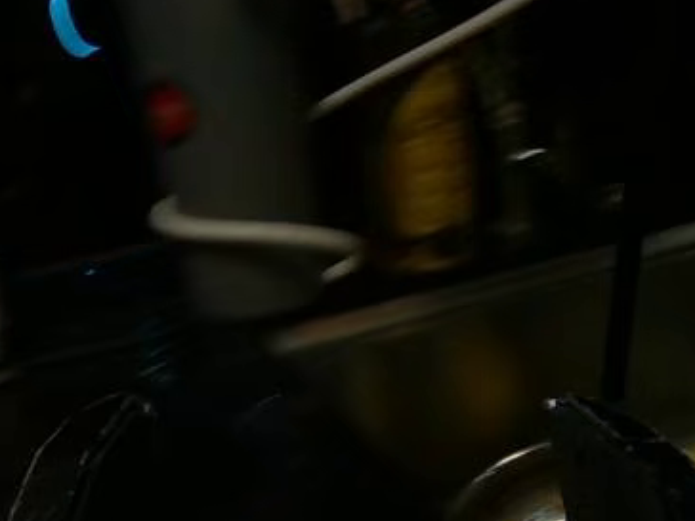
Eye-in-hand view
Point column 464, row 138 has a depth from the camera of 66.9 cm.
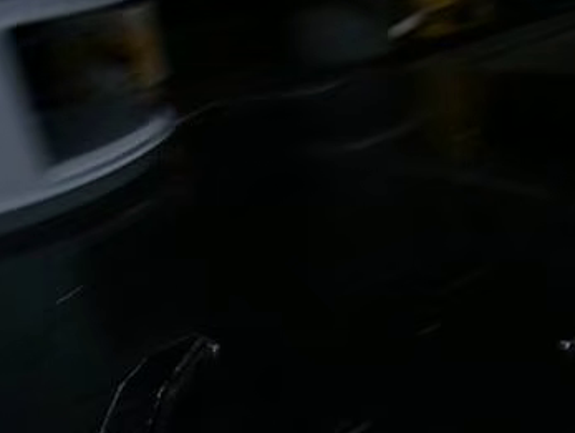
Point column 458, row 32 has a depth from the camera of 79.6 cm.
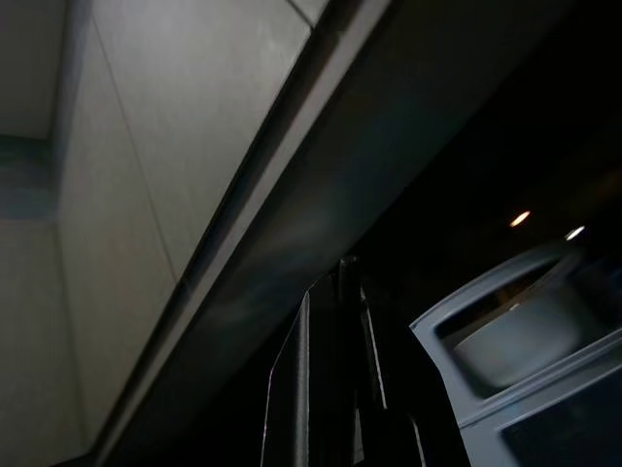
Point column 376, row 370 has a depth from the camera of 7.0 cm.
